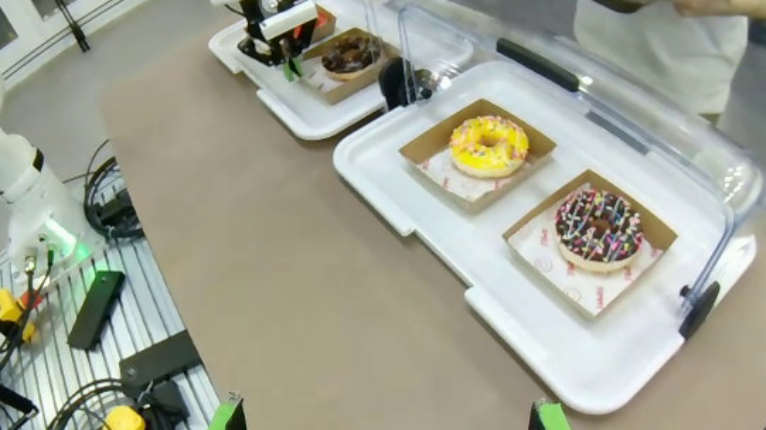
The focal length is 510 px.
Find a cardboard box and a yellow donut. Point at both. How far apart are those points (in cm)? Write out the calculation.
Cardboard box: pixel (586, 290), depth ~ 47.8 cm
Yellow donut: pixel (490, 144), depth ~ 58.9 cm
Gap across the image ~ 18.4 cm
Depth gap = 58.9 - 47.8 = 11.1 cm
Total distance = sqrt(gap across the image**2 + depth gap**2) = sqrt(18.4**2 + 11.1**2) = 21.5 cm
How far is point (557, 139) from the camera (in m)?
0.599
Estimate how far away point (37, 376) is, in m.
0.754
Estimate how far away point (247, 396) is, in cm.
50.1
